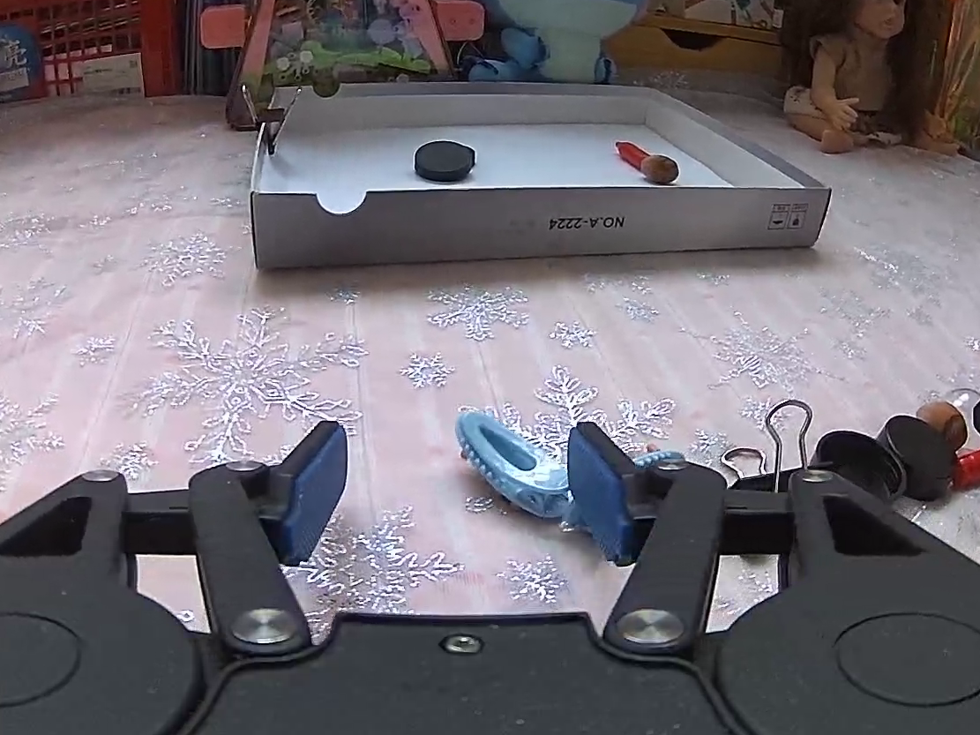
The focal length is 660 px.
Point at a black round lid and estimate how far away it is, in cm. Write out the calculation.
Position in the image: (444, 160)
Edge pixels: (415, 161), (475, 161)
Apparent size = 475 − 415 = 60 px
Real size ≈ 3.5 cm
Depth = focal length × real size ÷ apparent size = 660 × 3.5 ÷ 60 = 38.5 cm
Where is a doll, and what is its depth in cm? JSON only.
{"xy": [860, 20], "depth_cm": 54.2}
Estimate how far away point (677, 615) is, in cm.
6.1
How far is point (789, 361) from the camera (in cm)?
24.2
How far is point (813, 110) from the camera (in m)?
0.57
